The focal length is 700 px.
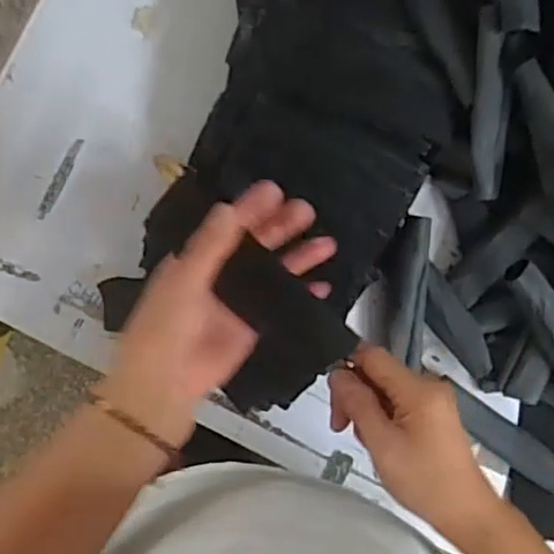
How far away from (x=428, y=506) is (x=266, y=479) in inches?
4.81

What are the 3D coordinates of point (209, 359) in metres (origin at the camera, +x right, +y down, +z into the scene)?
(-0.045, 0.055, 0.455)

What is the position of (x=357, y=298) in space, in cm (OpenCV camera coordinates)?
(7.3, 2.1, 64.5)

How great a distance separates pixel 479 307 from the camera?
656 millimetres

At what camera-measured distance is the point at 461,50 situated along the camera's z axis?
581 millimetres

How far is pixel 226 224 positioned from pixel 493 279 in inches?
12.46

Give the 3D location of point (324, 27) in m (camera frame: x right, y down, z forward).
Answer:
(0.037, -0.201, 0.581)

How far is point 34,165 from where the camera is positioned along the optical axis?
63.0cm

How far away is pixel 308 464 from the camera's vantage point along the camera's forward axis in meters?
0.639

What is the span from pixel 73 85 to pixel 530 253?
43.4cm

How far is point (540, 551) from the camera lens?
1.315ft

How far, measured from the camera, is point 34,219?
624mm

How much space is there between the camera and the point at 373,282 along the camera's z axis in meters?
0.647

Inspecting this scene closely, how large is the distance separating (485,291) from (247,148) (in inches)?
10.08

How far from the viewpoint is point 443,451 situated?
417 millimetres

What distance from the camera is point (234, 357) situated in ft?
1.532

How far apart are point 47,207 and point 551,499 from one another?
20.91 inches

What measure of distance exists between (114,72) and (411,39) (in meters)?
0.260
